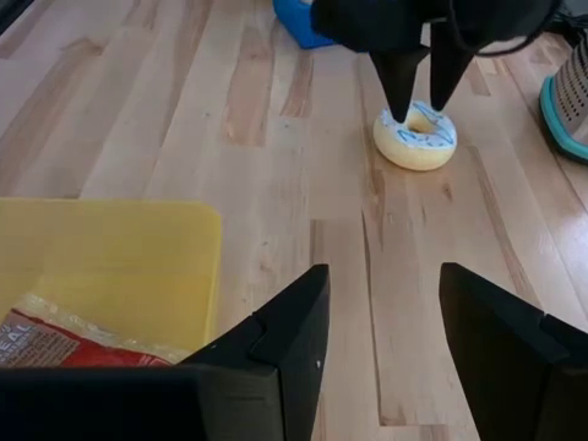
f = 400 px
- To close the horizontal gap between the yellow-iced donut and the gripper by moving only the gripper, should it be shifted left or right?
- Right.
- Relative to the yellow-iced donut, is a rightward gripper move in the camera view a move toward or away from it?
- Toward.
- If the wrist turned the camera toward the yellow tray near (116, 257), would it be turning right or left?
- Left.
